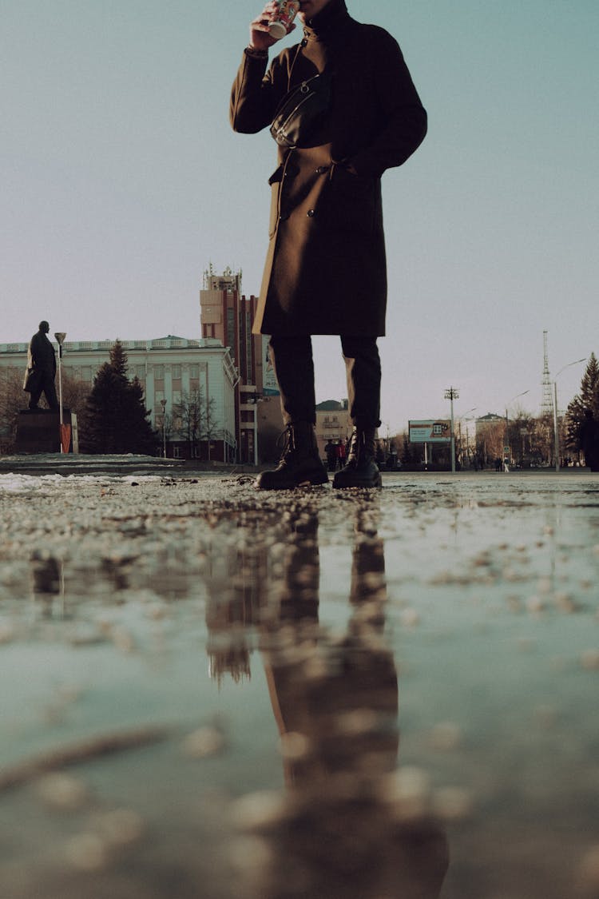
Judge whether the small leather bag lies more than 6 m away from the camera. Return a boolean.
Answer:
False
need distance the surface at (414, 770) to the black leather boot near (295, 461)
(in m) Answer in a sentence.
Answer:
A straight line from the surface at (414, 770) to the black leather boot near (295, 461) would be 2.51 m long.
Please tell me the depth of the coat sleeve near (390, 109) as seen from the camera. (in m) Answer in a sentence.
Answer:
The distance between the camera and the coat sleeve near (390, 109) comes out to 4.15 m.
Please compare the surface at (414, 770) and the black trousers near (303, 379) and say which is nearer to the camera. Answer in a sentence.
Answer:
Out of the surface at (414, 770) and the black trousers near (303, 379), closest to the camera is the surface at (414, 770).
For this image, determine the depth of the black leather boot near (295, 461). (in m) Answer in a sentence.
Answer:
The distance between the camera and the black leather boot near (295, 461) comes out to 4.28 m.
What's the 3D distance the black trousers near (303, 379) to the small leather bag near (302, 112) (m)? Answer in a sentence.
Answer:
The actual distance between the black trousers near (303, 379) and the small leather bag near (302, 112) is close to 0.85 m.
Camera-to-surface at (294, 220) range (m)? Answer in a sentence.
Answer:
From the lens, the surface at (294, 220) is about 4.15 m away.
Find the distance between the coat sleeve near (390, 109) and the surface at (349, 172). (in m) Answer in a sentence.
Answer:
The 3D distance between the coat sleeve near (390, 109) and the surface at (349, 172) comes to 0.25 m.
